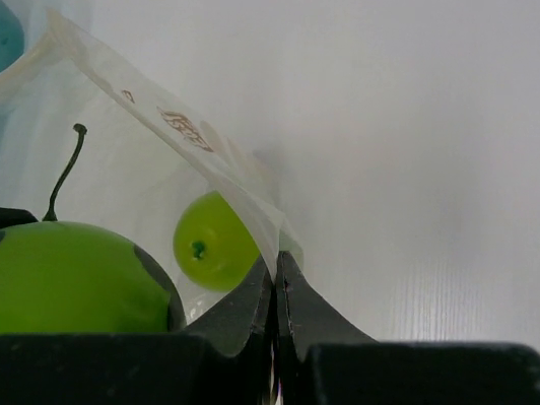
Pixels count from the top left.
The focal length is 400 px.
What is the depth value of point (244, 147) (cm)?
About 37.2 cm from the camera.
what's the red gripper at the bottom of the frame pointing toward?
The gripper is black, not red; it points up into the scene
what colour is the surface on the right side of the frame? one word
White
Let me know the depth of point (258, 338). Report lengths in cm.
Estimated at 7.4 cm.
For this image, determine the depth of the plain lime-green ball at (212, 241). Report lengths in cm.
That's 28.7 cm.
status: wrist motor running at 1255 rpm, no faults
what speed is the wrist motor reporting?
The wrist motor is reporting 1255 rpm.
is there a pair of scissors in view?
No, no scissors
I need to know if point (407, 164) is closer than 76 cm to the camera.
Yes.
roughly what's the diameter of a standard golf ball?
About 43 mm
